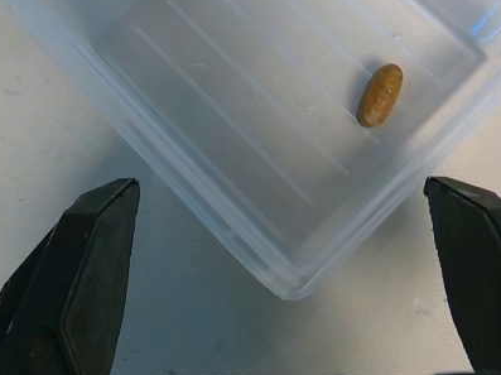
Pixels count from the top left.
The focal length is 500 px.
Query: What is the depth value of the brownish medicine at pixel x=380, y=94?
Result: about 6 in
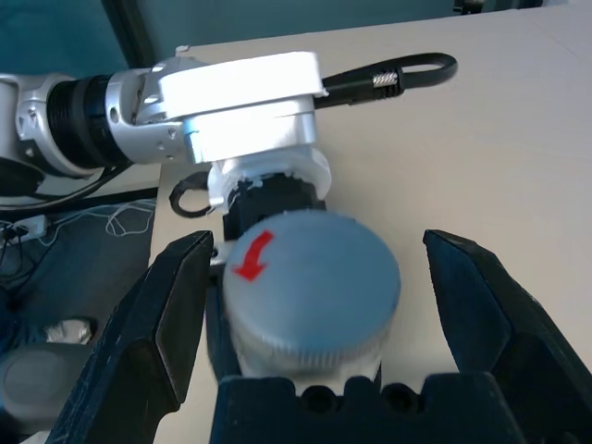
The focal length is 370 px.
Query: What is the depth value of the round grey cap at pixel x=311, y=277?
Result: about 4 in
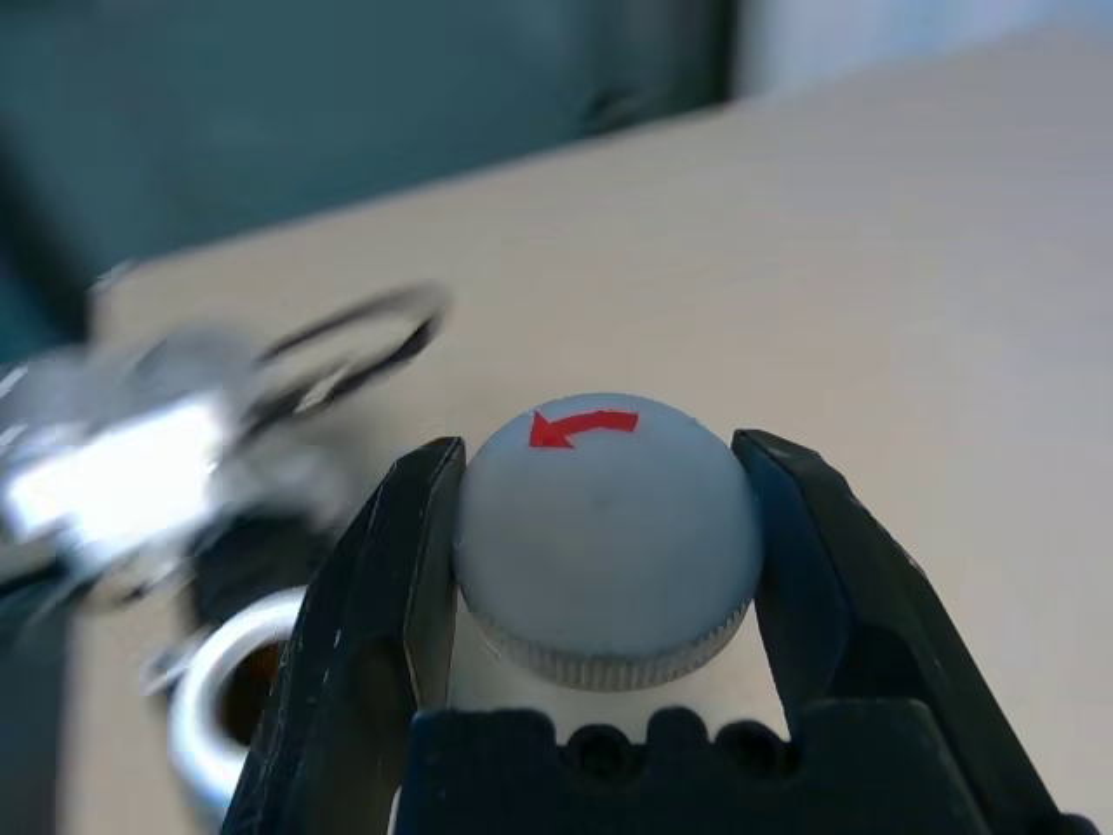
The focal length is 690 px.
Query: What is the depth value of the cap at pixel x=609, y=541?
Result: about 4 in
